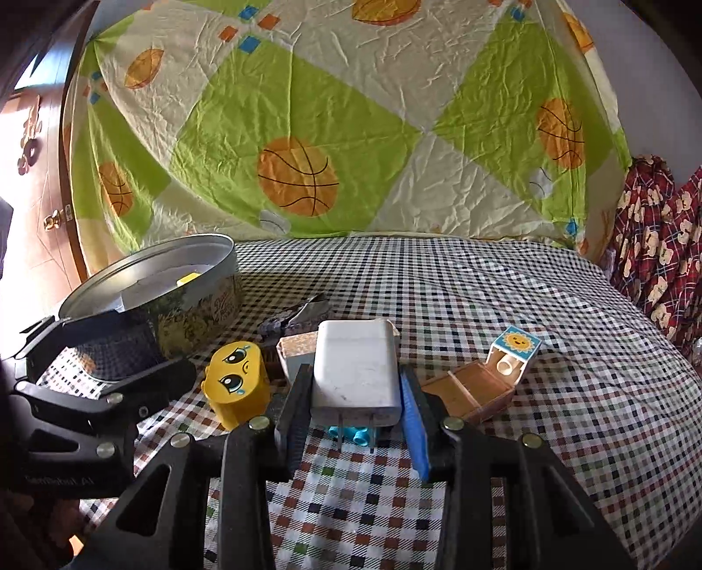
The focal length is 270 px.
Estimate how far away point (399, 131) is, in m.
0.41
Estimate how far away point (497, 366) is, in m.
0.18
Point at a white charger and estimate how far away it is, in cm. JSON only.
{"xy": [356, 372], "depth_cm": 11.0}
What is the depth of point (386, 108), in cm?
38.6
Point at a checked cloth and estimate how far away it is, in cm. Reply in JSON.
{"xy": [504, 306], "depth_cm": 28.0}
